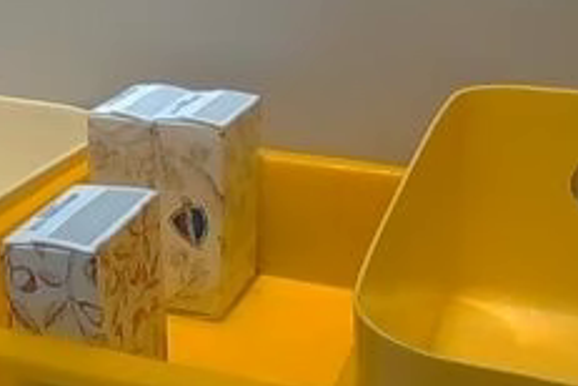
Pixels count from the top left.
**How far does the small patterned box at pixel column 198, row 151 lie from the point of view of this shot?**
45.8 cm

